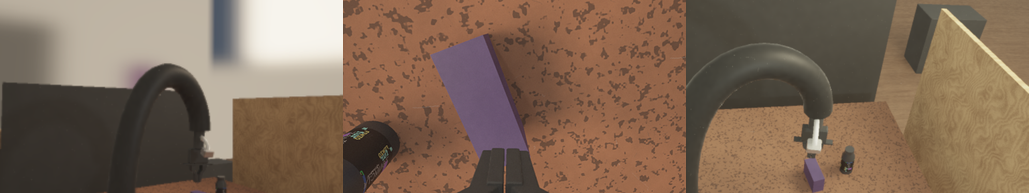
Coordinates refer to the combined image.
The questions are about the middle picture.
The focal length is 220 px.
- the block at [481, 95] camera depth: 145 mm
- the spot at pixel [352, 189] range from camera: 144 mm
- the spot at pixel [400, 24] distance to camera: 180 mm
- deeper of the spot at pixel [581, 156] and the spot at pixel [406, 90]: the spot at pixel [581, 156]
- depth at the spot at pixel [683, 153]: 231 mm
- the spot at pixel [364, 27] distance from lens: 179 mm
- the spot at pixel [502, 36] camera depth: 187 mm
